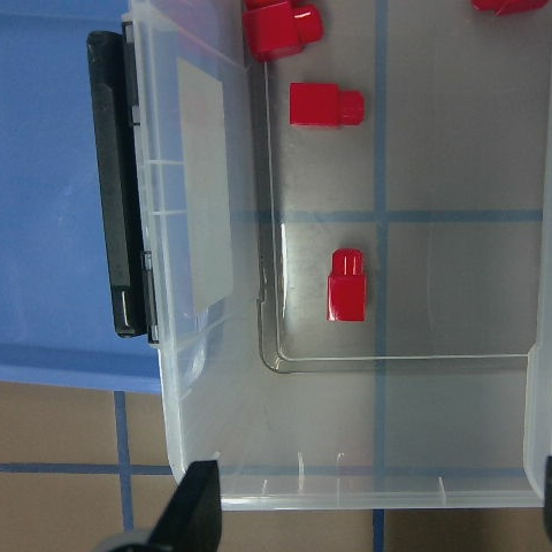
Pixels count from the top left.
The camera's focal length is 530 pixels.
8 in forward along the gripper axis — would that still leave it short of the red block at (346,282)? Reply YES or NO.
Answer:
YES.
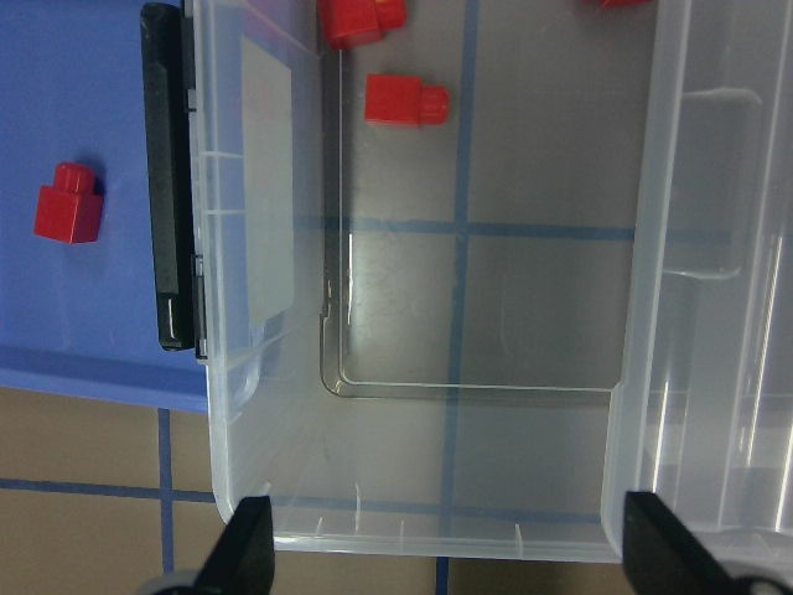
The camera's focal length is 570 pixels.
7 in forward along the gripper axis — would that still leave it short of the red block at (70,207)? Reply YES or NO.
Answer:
YES.
